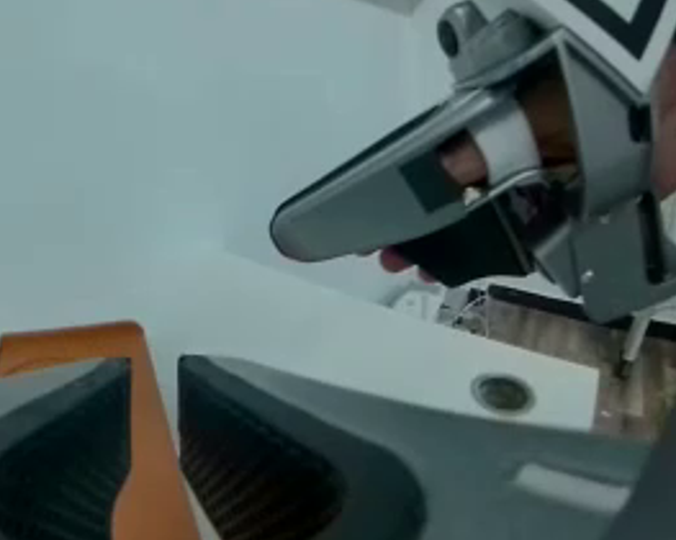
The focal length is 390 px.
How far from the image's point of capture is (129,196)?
0.533 m

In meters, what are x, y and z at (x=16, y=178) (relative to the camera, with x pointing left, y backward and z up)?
(0.404, -0.372, 0.106)

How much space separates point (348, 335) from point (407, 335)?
75 mm

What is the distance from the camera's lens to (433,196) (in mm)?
139

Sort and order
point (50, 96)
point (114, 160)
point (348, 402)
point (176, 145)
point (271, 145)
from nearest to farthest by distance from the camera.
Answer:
point (348, 402) < point (50, 96) < point (114, 160) < point (176, 145) < point (271, 145)

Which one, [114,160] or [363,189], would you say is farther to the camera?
[114,160]

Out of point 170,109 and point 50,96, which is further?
point 170,109

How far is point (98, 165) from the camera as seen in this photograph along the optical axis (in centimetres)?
47.2

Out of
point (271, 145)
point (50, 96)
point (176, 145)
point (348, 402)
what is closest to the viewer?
point (348, 402)

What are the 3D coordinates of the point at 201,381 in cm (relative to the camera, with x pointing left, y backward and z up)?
(3.2, -9.6, -3.0)

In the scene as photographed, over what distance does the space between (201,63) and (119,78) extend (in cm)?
16.9

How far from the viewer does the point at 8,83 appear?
323 millimetres

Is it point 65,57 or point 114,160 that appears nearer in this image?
point 65,57

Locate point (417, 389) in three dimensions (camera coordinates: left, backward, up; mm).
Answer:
(-87, -444, -125)

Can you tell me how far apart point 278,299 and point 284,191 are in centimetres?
33.8

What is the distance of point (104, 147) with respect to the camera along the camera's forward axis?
0.471 meters

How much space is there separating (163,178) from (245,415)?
583 millimetres

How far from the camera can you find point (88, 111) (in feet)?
1.418

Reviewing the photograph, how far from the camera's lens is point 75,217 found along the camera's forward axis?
18.28 inches

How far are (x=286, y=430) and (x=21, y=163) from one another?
512 millimetres

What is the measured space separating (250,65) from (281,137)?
0.565 feet

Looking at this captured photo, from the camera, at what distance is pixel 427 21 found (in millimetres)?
1226

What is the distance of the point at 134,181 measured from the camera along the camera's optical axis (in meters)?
0.533
